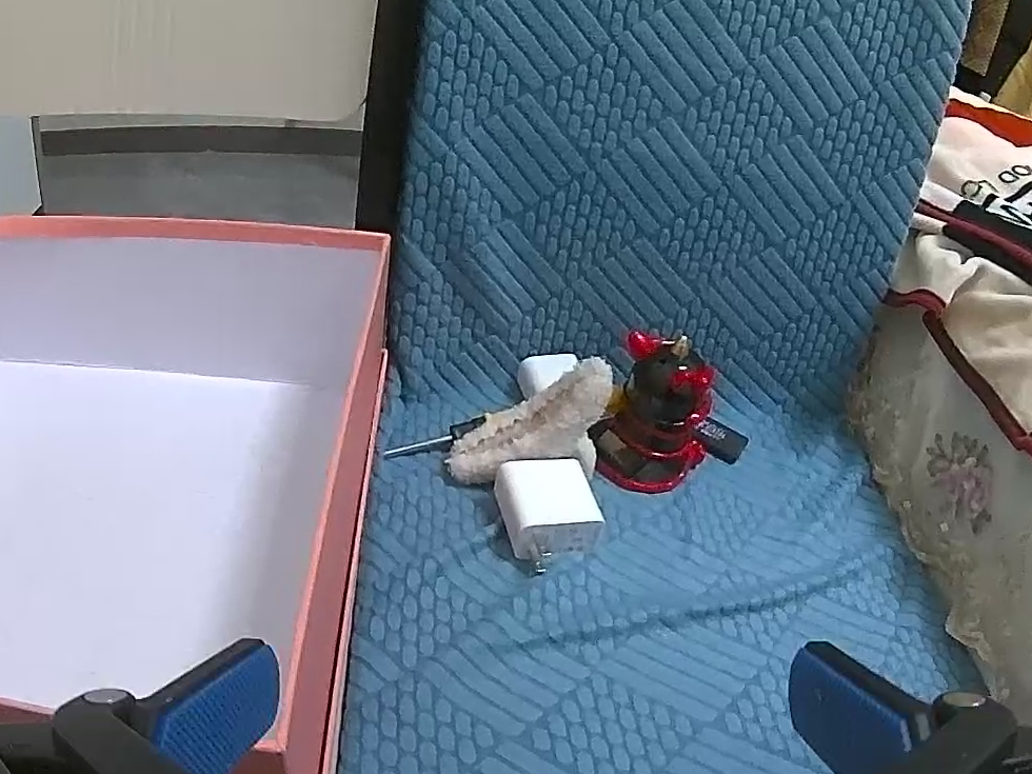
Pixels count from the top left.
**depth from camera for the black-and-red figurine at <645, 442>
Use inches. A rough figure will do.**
about 20 inches

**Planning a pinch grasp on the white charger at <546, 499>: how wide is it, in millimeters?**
about 54 millimeters

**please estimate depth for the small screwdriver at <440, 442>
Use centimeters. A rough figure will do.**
about 50 centimeters

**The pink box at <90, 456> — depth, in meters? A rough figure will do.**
about 0.44 meters

